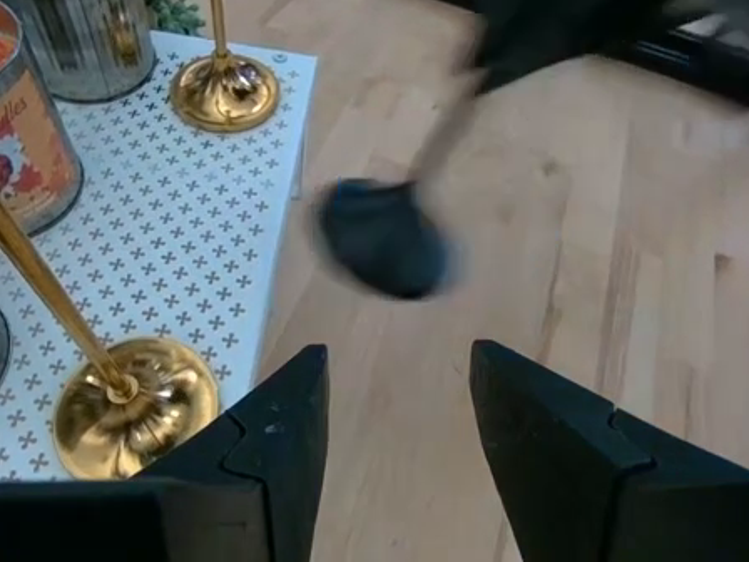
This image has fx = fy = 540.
Input: Based on this wrist cam shot, is the brass stemmed holder seen at (137, 402) left of where the TCP is now? True or false?
Output: true
Input: With 6.3 cm more along my pointing direction, would I still be short of the brass stemmed holder seen at (137, 402)? True or false?
Output: true
Input: In the tool frame, what's the up-or-down component of the offset to the brass stemmed holder seen at (137, 402) from the tool axis? Round it. Reply in plain English.
Output: 7 cm down in the wrist view.
